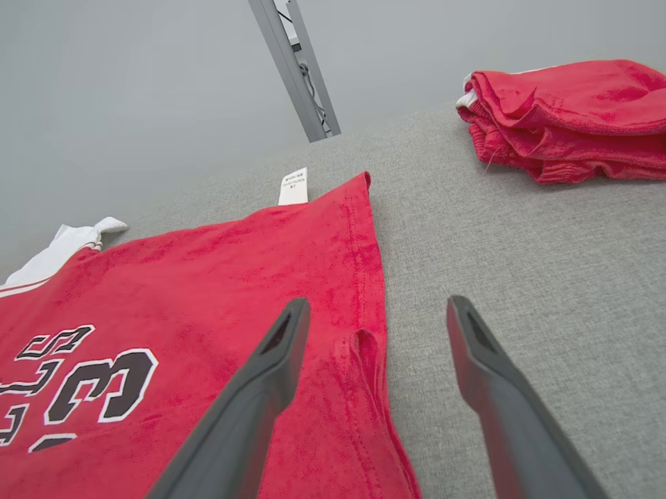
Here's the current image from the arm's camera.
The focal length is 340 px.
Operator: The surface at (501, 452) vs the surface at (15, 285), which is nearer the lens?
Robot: The surface at (501, 452)
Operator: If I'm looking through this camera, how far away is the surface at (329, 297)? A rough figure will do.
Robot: 20 centimetres
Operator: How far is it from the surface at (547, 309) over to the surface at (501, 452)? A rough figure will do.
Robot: 12 centimetres
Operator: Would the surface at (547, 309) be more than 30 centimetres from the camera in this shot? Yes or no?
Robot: No
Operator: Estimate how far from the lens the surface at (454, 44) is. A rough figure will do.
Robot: 60 centimetres
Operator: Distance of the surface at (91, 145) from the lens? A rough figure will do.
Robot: 73 centimetres
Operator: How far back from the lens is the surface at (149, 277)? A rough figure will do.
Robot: 27 centimetres
